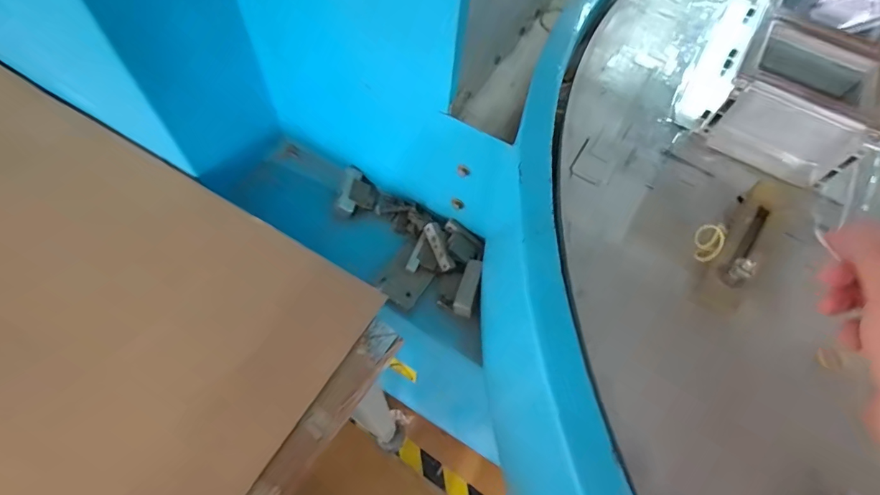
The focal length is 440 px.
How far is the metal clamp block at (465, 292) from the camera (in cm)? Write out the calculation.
Edge pixels: (474, 259), (460, 316)
Real span ≈ 7.1 cm
Span in pixels = √((474 - 460)² + (316 - 259)²) = 59 px
Depth = focal length × real span / span in pixels = 440 × 7.1 / 59 = 52.9 cm
